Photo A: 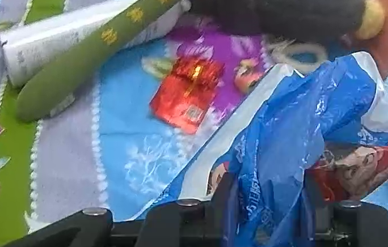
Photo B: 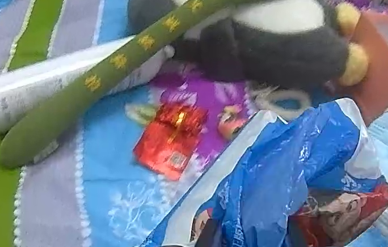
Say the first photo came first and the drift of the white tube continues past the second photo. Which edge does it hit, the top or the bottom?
the bottom
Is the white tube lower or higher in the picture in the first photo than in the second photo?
higher
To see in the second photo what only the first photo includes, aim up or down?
down
